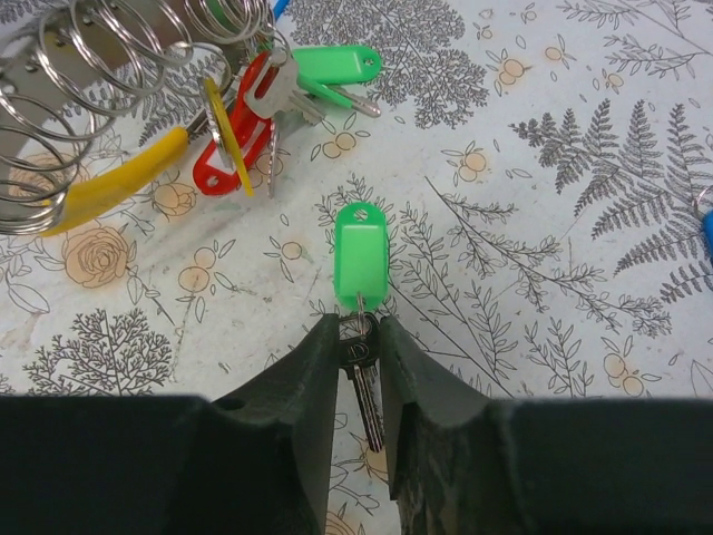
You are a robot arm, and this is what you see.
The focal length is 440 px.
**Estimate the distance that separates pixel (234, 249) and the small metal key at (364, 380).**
7.7 cm

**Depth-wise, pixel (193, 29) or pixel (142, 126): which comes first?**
pixel (193, 29)

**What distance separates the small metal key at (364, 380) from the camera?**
16.9 cm

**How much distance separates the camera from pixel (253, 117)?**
17.1 cm

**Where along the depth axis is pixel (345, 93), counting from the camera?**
20.8 cm

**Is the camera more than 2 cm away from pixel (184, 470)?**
yes

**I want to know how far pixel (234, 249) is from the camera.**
18.4 cm

